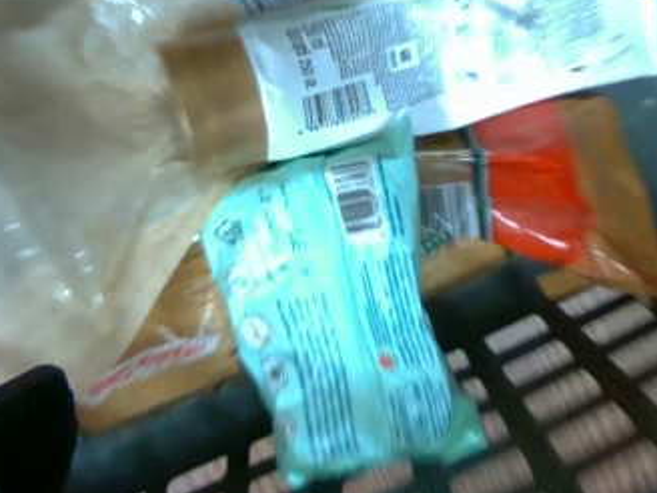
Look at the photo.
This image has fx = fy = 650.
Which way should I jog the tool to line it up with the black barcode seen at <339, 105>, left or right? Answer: From the hand's current position, the black barcode seen at <339, 105> is to the left.
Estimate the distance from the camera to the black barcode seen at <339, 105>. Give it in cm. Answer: The black barcode seen at <339, 105> sits 22.7 centimetres from the camera.
